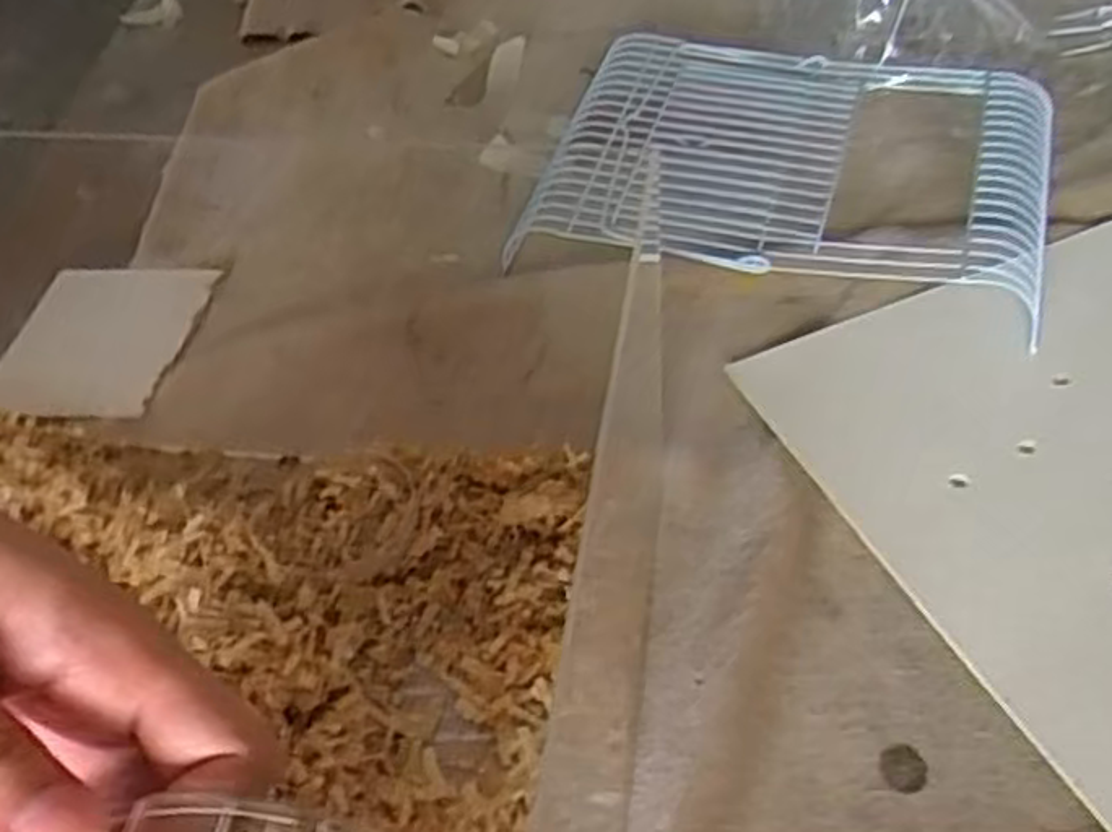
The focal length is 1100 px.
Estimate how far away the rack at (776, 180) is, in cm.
53.1
